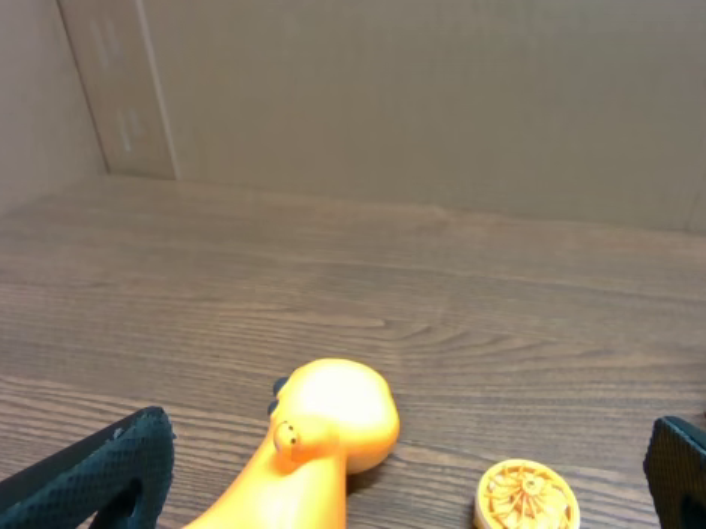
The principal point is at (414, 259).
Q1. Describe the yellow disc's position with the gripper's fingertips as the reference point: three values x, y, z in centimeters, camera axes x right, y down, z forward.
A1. (5.6, 8.6, 15.1)

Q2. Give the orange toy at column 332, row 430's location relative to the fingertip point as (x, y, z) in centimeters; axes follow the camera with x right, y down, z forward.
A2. (-3.8, 4.7, 13.6)

